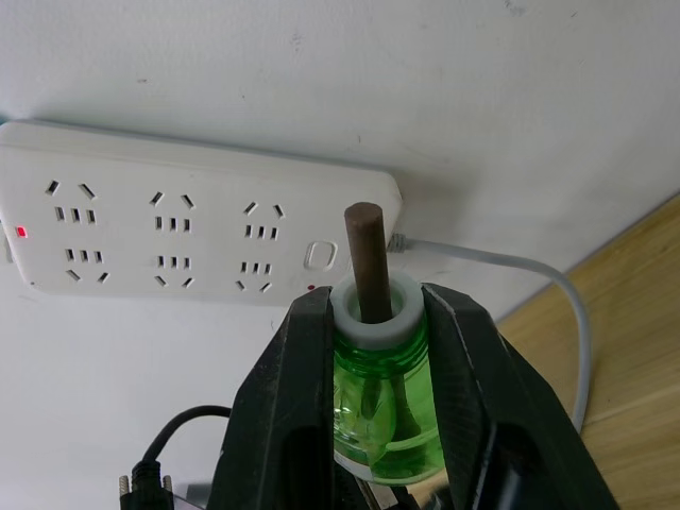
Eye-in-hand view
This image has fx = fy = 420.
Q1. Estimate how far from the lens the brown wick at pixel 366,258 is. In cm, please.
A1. around 8.3 cm

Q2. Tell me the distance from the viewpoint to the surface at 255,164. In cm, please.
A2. around 19.9 cm

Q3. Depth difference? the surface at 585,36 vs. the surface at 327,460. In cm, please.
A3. around 11.1 cm

